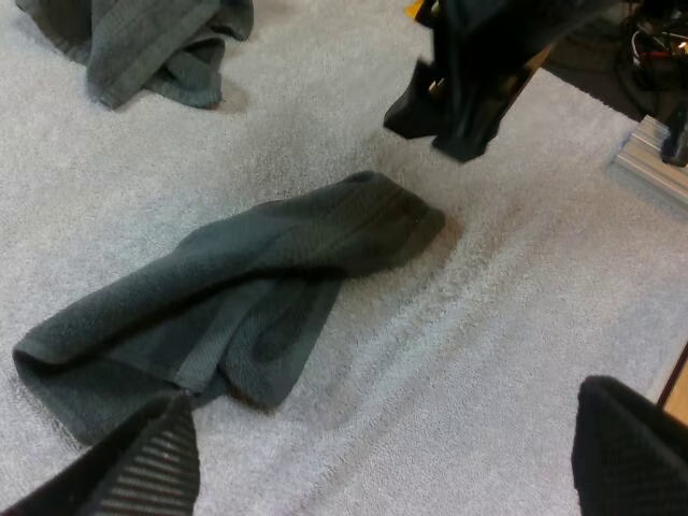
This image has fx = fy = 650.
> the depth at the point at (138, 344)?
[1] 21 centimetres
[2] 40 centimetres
2
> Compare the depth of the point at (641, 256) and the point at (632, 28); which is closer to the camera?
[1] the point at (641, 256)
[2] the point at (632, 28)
1
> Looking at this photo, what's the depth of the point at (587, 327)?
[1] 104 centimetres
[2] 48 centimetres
2
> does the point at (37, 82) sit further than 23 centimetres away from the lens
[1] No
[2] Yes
2
